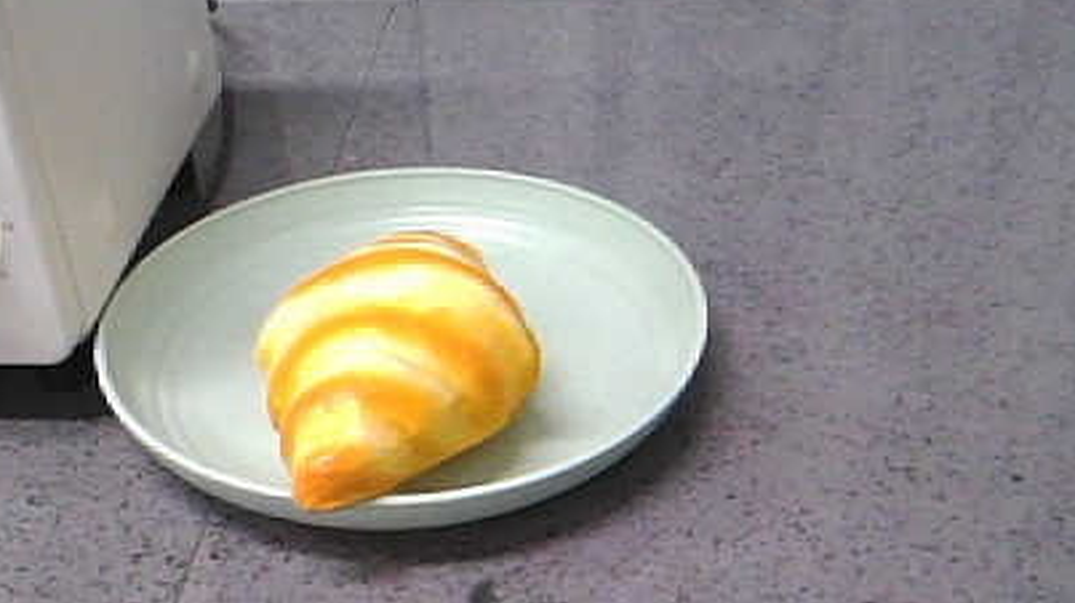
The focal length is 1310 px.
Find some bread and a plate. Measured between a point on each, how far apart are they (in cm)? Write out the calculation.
Bread: pixel (396, 353), depth: about 35.3 cm
Plate: pixel (609, 294), depth: about 45.3 cm
Offset in the image plane: about 7.4 cm
Depth offset = 45.3 - 35.3 = 10.0 cm
Distance = sqrt(offset in the image plane^2 + depth offset^2) = sqrt(7.4^2 + 10.0^2) = 12.4 cm
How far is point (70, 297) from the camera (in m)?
0.403
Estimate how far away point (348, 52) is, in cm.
67.8
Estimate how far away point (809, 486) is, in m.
0.384
